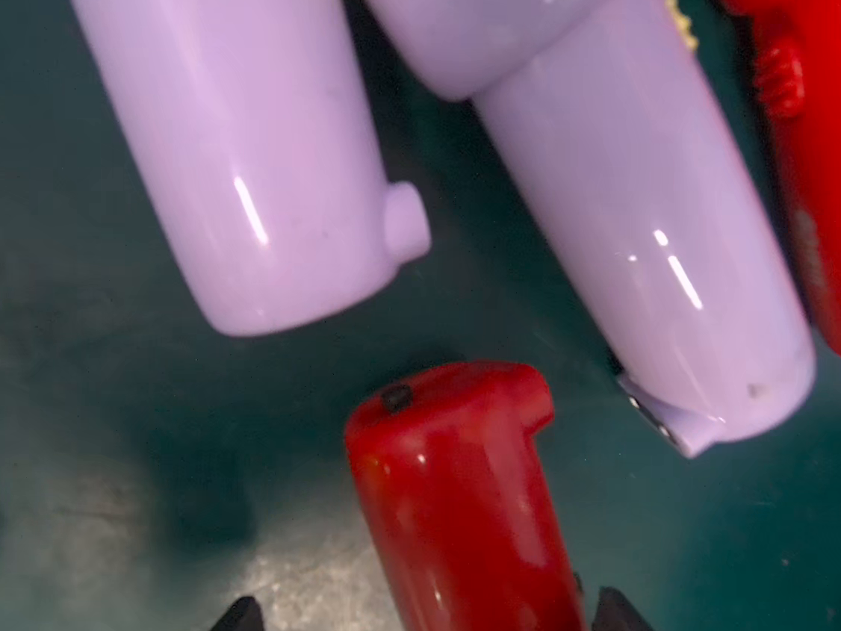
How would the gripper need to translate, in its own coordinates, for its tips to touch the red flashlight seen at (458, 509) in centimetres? 0.5cm to the right / 2.1cm up / 0.1cm back.
